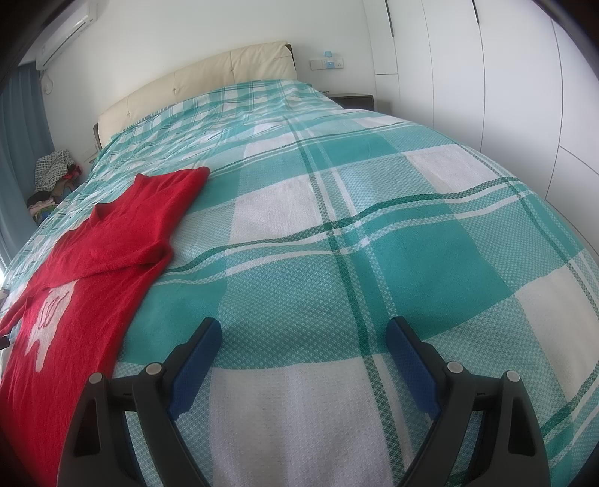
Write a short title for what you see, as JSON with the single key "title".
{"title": "Red Garment on a Bed"}
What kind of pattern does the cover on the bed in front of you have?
Plaid checks
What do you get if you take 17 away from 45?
28
which one is more distant the bedspread at (374, 225) or point (146, 360)
The bedspread at (374, 225) is farther.
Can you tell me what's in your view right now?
I see a bedroom with a red garment lying on a large bed, white cupboards along the right, and my two gripper fingers in the foreground.
I'd like the distance from the camera to the cream headboard at (194, 75). Measure in centimeters.
It's 106.3 centimetres away.
Tell me the distance from the viewpoint to point (207, 174). Measure in centimeters.
Roughly 25.6 centimetres.
Kindly provide the distance between point (211, 431) and the bedspread at (374, 225). Measure in centimeters.
15.1 centimetres
